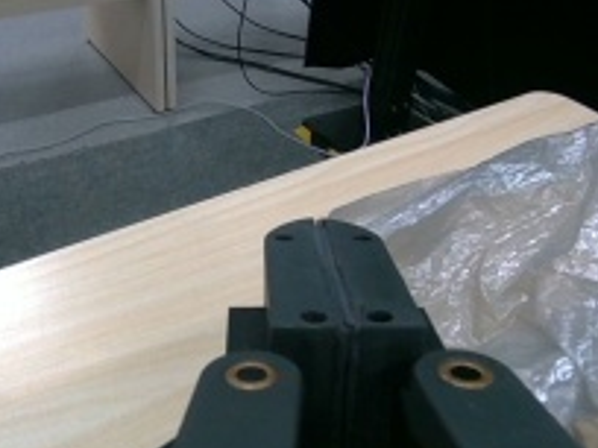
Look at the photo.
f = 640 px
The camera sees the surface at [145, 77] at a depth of 1700 millimeters.
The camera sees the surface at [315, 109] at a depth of 1793 millimeters.
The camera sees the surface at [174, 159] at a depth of 1544 millimeters.
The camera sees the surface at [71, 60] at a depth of 1907 millimeters.
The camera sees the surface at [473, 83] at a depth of 1469 millimeters.
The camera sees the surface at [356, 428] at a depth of 82 millimeters.
